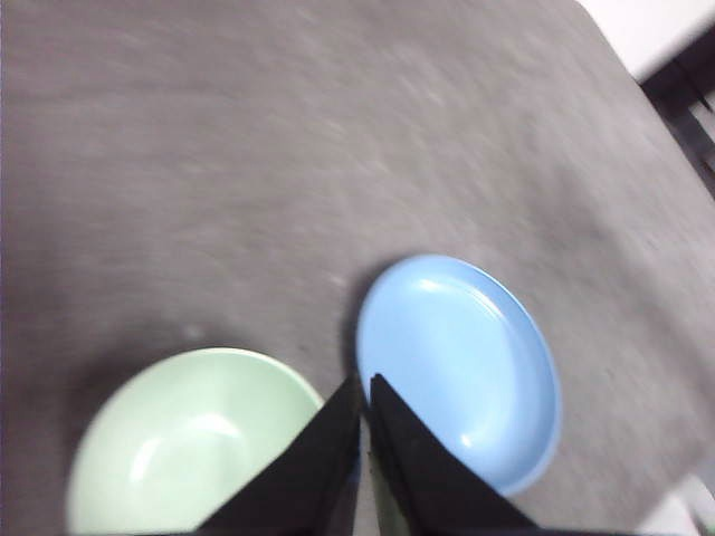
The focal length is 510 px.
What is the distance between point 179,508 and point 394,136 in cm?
40.3

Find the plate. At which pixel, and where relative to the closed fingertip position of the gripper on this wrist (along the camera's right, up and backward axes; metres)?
[459, 370], offset (0.079, -0.057, -0.310)

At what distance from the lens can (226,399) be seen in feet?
1.061

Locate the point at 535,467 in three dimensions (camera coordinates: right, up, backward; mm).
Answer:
(133, -156, -399)

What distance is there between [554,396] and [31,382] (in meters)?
0.391

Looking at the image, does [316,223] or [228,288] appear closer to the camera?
[228,288]

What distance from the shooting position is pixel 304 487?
76mm

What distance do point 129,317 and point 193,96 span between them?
0.693 feet

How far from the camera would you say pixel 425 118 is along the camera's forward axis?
1.932ft

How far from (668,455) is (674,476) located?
2.1cm

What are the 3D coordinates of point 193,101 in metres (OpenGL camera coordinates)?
(-0.148, 0.144, -0.438)

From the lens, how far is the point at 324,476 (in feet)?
0.257

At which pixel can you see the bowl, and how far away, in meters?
(196, 440), 0.319 meters

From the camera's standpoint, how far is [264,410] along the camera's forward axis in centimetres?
32.1

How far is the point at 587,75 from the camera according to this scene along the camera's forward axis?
872mm

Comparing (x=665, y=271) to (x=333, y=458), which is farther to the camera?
(x=665, y=271)

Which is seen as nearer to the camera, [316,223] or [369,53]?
[316,223]

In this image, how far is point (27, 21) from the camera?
0.395 meters

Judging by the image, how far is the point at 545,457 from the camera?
1.339ft
